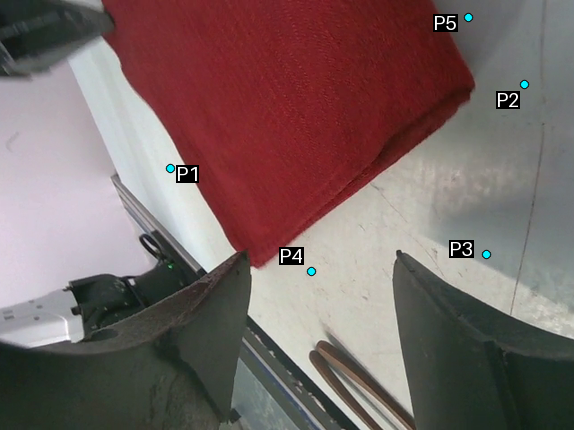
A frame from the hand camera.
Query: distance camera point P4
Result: about 251 mm
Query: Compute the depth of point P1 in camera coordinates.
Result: about 417 mm
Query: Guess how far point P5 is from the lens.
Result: about 100 mm
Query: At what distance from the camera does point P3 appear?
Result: about 130 mm
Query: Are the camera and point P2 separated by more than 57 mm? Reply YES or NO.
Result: YES
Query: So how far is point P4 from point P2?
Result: about 177 mm
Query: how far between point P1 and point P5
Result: about 360 mm
